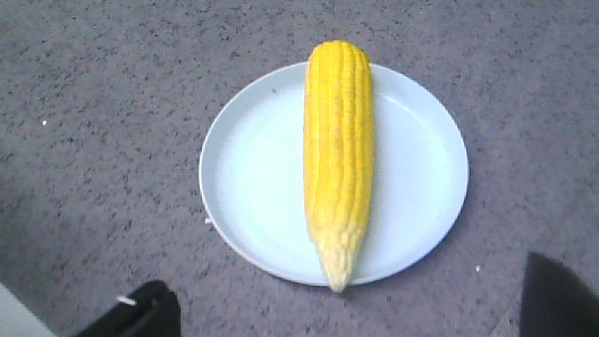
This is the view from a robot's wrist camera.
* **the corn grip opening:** 4 centimeters.
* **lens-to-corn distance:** 38 centimeters.
